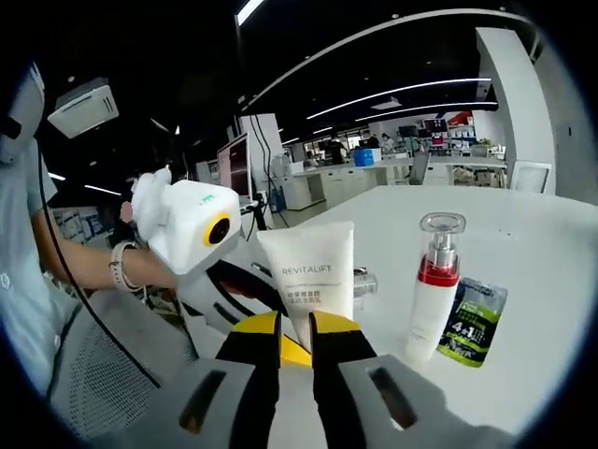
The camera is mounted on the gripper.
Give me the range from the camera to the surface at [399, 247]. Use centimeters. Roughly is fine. 41 centimeters
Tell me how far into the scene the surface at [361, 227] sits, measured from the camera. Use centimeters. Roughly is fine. 58 centimeters
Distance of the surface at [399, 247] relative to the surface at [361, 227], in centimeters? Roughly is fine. 18 centimeters
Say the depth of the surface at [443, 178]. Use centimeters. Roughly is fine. 174 centimeters
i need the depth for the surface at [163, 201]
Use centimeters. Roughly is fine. 11 centimeters
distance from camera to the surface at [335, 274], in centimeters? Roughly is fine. 11 centimeters
